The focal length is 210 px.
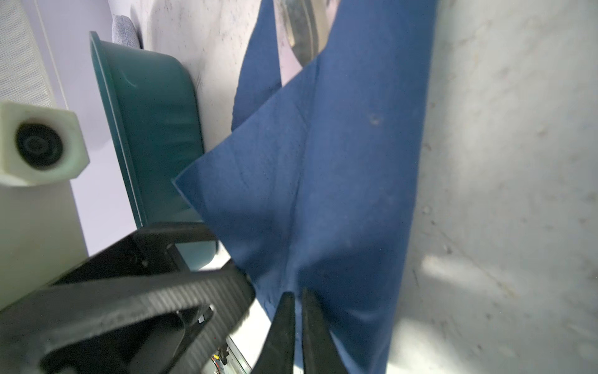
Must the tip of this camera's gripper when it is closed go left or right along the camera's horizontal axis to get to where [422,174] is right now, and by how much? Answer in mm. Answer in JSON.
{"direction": "right", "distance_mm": 44}

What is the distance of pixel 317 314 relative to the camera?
0.076m

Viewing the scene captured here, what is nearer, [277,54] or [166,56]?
[277,54]

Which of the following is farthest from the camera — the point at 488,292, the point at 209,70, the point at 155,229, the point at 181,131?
the point at 181,131

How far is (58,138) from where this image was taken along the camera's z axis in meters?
0.101

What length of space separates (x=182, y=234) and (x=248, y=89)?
9.0cm

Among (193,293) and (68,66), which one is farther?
(68,66)

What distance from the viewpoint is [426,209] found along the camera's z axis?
2.85 inches

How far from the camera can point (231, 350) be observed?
0.328m

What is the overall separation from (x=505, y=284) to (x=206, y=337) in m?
0.099

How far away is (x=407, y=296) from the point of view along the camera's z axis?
8.6 cm

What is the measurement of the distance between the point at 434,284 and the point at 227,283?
76mm

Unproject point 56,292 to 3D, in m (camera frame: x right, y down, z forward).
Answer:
(-0.083, 0.036, 0.072)

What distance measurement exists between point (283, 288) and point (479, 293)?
8.0cm

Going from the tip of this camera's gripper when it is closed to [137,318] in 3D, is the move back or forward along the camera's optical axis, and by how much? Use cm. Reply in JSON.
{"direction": "back", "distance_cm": 2.3}

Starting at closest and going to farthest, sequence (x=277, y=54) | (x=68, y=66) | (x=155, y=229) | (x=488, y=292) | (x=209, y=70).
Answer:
1. (x=488, y=292)
2. (x=277, y=54)
3. (x=155, y=229)
4. (x=209, y=70)
5. (x=68, y=66)

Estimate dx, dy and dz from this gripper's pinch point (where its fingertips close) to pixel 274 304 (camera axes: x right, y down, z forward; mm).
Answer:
(-10, 13, 21)

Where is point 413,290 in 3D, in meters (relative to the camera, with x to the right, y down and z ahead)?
(0.047, 0.041, 0.083)

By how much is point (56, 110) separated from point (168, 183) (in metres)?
0.096

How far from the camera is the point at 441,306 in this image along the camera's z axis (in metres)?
0.076

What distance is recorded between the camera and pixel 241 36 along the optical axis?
12.5 cm

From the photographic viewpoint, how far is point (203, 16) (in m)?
0.157

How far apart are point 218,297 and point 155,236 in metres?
0.076

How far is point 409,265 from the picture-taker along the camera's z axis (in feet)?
0.269

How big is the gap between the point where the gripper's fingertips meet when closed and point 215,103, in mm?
153

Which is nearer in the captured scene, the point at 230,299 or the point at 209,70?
the point at 230,299

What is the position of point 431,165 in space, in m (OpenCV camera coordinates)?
(0.044, -0.005, 0.068)
